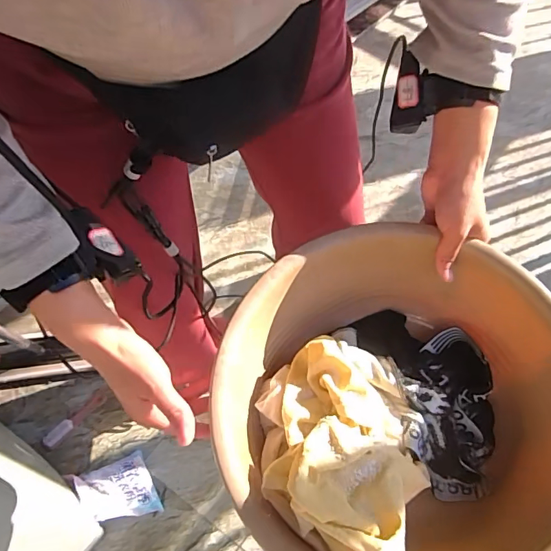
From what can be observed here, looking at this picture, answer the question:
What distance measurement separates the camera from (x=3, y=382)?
117.6cm

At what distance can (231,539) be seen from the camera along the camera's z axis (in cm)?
95.9

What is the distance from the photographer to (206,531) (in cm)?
97.1

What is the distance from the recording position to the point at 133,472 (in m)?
1.01

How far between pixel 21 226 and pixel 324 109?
44.3cm

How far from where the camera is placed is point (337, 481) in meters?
0.37

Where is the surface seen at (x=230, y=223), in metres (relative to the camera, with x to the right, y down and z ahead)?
(-0.133, -0.152, 1.499)

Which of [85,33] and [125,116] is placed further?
[125,116]

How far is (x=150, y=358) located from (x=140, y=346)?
13 millimetres

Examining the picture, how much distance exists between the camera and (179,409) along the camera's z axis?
0.38 metres

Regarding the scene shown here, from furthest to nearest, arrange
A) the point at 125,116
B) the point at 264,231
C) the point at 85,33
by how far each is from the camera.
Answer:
the point at 264,231, the point at 125,116, the point at 85,33

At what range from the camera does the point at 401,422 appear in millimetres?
457

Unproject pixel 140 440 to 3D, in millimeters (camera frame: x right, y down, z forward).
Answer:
(-316, 395, 1089)

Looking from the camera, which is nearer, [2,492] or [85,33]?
[85,33]

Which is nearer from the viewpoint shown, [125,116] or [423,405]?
[423,405]

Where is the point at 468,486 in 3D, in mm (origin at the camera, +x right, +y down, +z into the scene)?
(212, 232, 461)

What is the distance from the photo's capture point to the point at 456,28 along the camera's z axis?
0.41 meters

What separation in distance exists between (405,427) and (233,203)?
1.18 meters

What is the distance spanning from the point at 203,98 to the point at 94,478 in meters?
0.86

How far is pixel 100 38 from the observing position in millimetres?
254

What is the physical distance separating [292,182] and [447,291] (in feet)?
0.99

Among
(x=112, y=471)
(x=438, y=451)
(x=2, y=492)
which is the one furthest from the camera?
(x=112, y=471)

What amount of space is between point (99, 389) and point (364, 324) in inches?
33.07
